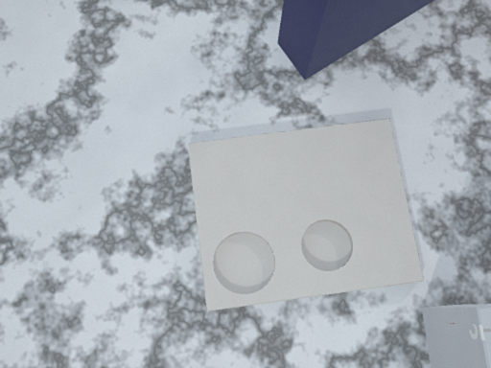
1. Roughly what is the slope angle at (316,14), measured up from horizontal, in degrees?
90°
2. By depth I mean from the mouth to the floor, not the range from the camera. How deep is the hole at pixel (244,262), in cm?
0.4 cm
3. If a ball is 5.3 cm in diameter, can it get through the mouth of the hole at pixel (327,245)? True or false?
false
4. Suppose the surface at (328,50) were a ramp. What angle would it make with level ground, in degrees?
90°
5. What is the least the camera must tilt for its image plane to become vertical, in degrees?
77°
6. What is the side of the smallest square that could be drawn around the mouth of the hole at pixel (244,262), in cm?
3.3 cm
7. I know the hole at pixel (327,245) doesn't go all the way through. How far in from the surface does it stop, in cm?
0.5 cm
